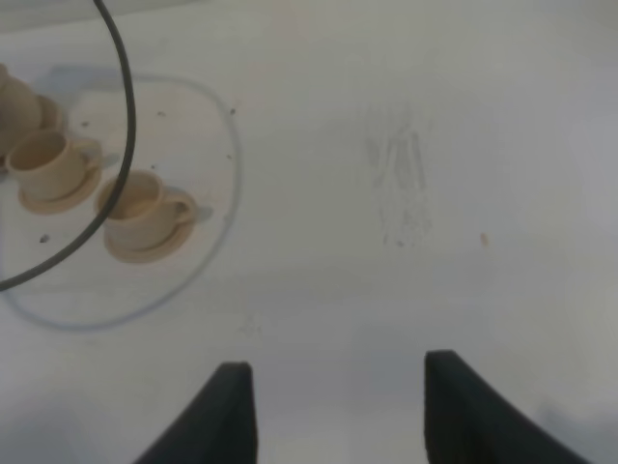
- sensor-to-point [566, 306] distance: 38.0 centimeters.
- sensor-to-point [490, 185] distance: 45.3 centimeters.
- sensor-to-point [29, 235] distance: 48.5 centimeters.
